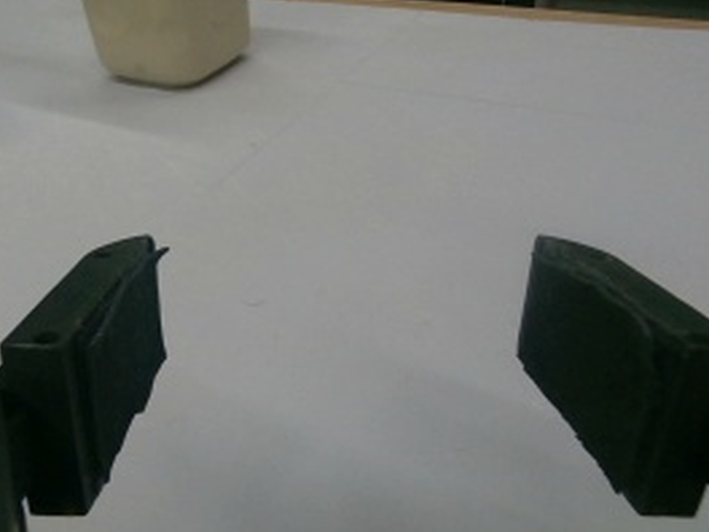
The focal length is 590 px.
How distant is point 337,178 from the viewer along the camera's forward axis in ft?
0.848

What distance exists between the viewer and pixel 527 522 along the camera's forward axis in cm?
14.0

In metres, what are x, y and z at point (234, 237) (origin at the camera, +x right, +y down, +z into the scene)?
(-0.047, -0.011, 0.225)

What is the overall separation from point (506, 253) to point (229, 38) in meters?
0.231

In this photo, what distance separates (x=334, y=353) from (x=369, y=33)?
305 millimetres

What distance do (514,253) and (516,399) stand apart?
0.066 m

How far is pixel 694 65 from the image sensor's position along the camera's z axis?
0.351 m

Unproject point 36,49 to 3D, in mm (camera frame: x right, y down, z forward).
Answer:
(-238, -162, 412)

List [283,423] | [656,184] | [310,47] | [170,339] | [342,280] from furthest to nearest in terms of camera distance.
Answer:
[310,47], [656,184], [342,280], [170,339], [283,423]

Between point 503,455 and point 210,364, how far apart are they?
0.284ft

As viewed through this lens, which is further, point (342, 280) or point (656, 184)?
point (656, 184)

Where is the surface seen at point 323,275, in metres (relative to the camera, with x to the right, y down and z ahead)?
(-0.011, 0.003, 0.208)

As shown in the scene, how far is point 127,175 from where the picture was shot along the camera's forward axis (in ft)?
0.867

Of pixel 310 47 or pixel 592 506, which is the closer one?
pixel 592 506

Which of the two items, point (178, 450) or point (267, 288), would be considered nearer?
point (178, 450)

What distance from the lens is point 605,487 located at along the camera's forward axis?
14.7 cm

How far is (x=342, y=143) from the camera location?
284mm

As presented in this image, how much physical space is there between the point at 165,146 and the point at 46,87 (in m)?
0.131

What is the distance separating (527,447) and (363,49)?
0.303 meters

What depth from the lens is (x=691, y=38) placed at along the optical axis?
38.8 centimetres

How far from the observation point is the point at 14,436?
6.4cm

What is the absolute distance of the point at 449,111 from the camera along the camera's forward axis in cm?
30.9

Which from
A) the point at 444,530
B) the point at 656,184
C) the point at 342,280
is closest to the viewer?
the point at 444,530
